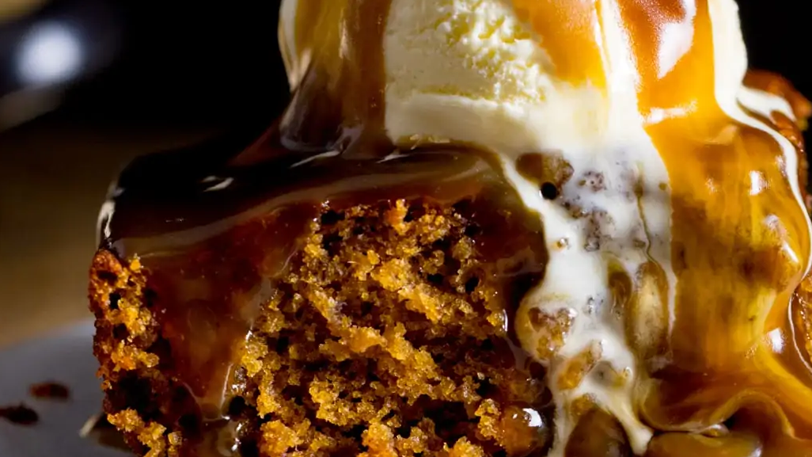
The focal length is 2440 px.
I'd like the distance from the camera to the surface at (554, 436).

29.0 cm

Using depth, how far is the dark sponge cake at (329, 358) from the scoop of vanilla ice cream at (564, 123)?

4.0 cm

What is the distance between the camera and the scoop of vanilla ice cream at (564, 123)?

29.3 cm

Along the viewing direction, how far away is the dark sponge cake?

29.6 cm

i need the depth for the surface at (173, 375)

29.4 cm

